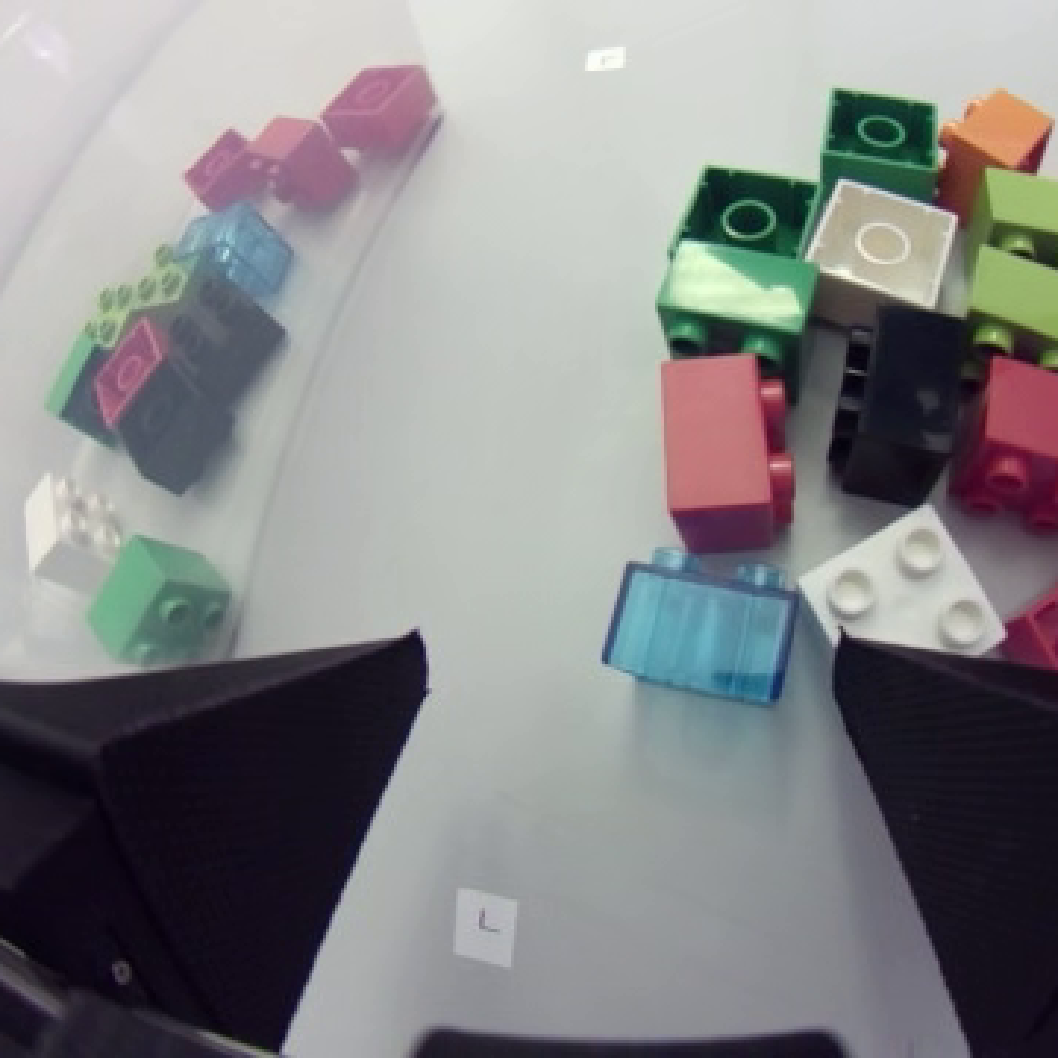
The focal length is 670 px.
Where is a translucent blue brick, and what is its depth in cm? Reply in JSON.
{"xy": [703, 624], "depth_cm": 11.2}
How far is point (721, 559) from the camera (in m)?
0.145
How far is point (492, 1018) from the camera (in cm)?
11.7
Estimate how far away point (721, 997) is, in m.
0.111
